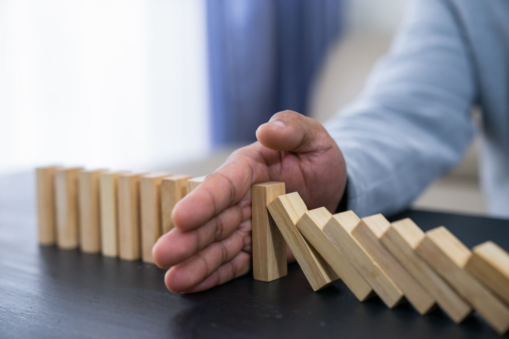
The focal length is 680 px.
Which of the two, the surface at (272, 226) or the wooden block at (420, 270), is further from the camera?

surface at (272, 226)

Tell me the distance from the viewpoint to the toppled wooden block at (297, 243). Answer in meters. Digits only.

0.477

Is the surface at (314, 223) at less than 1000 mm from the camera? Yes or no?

yes

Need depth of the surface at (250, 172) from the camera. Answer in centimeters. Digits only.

49.9

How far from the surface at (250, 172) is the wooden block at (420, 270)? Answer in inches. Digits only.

5.7

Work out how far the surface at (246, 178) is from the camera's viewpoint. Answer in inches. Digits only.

19.4

